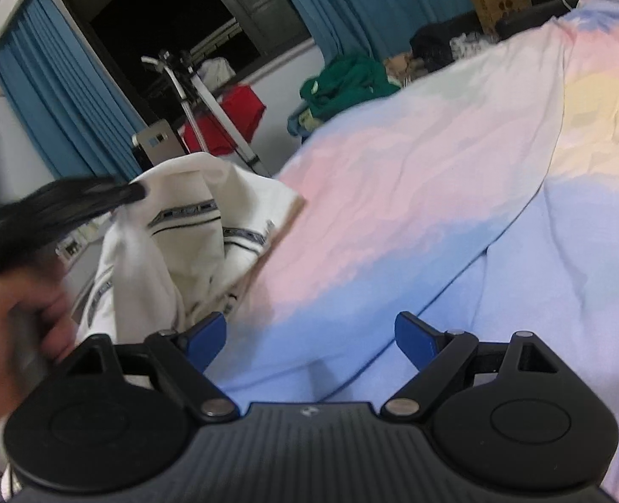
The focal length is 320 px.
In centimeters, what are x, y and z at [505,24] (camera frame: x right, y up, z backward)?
(67.9, 78.4, -71.5)

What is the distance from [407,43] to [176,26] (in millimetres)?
1418

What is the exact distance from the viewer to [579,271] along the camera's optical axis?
0.16 metres

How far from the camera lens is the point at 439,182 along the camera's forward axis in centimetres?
32.5

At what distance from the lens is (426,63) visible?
3.595ft

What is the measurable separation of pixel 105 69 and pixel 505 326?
227.9 centimetres

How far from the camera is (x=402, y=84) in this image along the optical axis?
118.6cm

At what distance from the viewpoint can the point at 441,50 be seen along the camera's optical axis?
102.6 cm

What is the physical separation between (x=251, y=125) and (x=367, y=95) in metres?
0.53

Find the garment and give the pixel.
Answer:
(195, 233)

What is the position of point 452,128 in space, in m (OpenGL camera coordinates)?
(0.201, 0.172, -0.386)

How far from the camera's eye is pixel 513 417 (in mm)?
48

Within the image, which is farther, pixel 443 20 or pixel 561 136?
pixel 443 20

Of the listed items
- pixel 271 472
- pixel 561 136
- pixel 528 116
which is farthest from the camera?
pixel 528 116

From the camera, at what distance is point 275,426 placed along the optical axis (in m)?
0.05

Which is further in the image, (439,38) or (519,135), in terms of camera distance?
(439,38)

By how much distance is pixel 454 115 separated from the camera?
15.98 inches

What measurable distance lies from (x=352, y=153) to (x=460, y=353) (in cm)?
42.3
